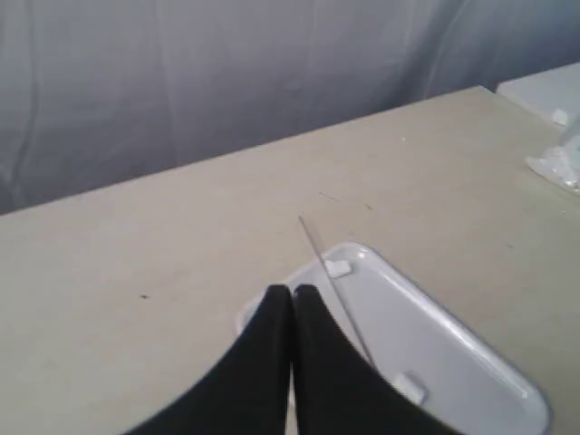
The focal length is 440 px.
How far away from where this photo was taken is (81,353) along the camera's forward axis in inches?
16.49

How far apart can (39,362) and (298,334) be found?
411mm

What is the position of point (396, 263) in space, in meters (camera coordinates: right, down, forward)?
(0.130, 0.080, 0.540)

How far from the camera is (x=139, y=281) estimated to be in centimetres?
48.2

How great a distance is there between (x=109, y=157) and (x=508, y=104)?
0.74m

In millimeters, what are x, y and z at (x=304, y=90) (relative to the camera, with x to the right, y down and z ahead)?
(29, -200, 836)

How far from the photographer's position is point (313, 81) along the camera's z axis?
83.2 centimetres

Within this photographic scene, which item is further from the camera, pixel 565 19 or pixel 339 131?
pixel 565 19

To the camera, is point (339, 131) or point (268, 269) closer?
point (268, 269)

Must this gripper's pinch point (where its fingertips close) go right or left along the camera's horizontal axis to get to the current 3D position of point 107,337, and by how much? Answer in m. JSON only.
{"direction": "left", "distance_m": 0.176}

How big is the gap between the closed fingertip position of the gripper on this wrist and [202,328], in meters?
0.36

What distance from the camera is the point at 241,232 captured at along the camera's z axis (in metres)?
0.55

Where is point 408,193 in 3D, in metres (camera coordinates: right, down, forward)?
(0.172, -0.005, 0.641)

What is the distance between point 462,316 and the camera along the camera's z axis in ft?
1.63

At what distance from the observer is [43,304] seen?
0.45m

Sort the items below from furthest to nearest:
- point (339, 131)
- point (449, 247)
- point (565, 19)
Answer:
1. point (565, 19)
2. point (339, 131)
3. point (449, 247)

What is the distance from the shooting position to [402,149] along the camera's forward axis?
72.0 cm

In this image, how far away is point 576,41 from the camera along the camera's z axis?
3.877 feet

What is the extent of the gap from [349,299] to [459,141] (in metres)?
0.40

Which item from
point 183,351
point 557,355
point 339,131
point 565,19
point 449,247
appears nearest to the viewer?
point 183,351

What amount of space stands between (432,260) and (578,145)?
0.33m

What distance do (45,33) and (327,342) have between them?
0.62 metres

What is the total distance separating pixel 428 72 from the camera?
0.97 m

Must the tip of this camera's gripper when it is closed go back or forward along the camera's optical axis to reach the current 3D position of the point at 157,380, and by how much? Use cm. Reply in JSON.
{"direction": "forward", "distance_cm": 28.9}

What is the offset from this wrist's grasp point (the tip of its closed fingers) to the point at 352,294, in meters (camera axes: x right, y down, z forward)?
(0.069, 0.076, 0.378)

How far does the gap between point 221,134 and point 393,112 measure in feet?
1.03

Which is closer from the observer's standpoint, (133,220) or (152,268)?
(152,268)
